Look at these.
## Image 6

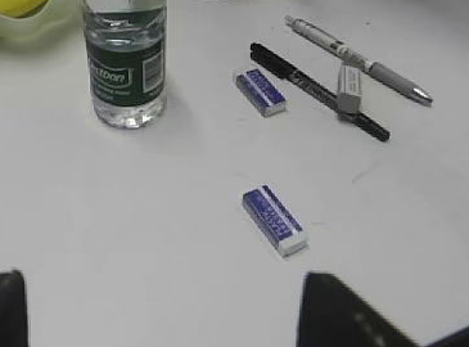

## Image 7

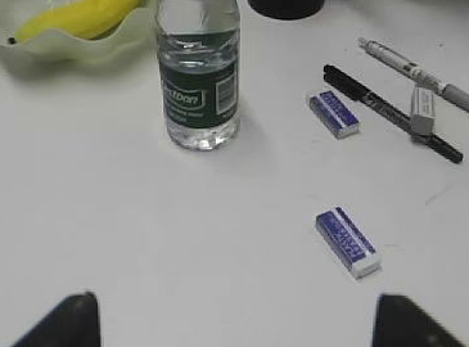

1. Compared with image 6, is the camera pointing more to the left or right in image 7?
Left
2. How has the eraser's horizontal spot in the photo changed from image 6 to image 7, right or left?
Right
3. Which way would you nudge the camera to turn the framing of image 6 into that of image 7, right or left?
Left
